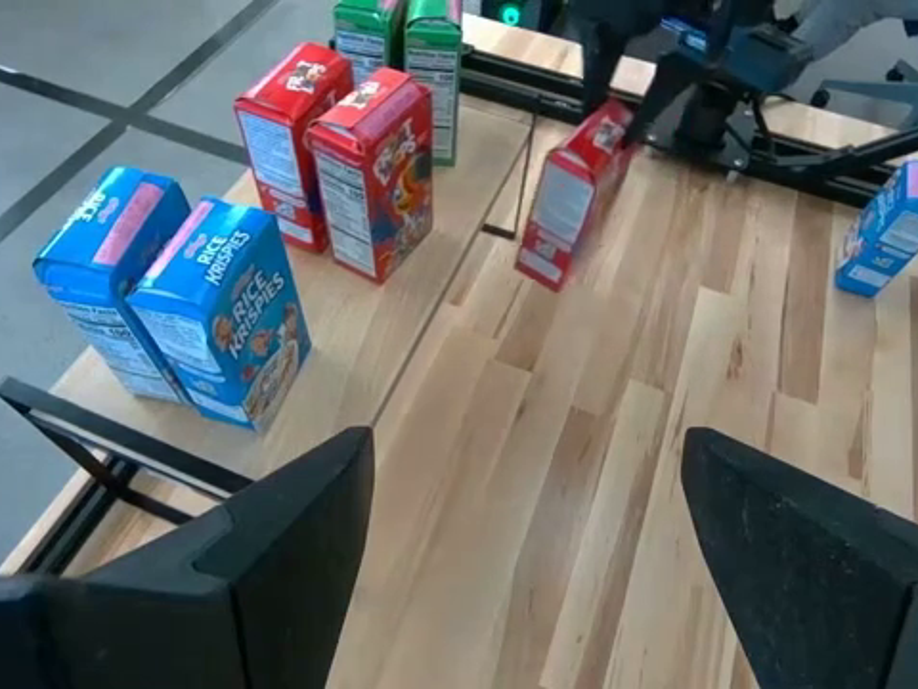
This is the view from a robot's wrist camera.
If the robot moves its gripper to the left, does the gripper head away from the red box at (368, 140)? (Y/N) N
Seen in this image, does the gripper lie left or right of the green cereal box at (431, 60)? right
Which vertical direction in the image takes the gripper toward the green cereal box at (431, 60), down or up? up
